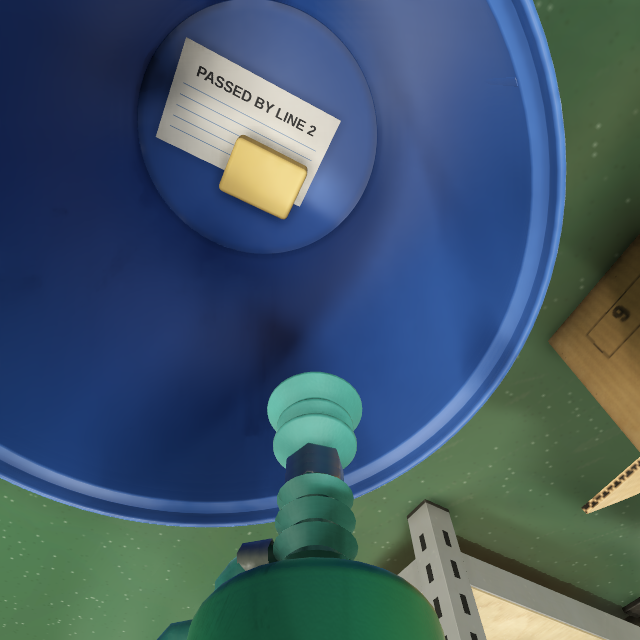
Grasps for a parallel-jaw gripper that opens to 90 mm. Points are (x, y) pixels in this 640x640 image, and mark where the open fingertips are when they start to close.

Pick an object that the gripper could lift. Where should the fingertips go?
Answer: [[220, 202], [311, 146]]

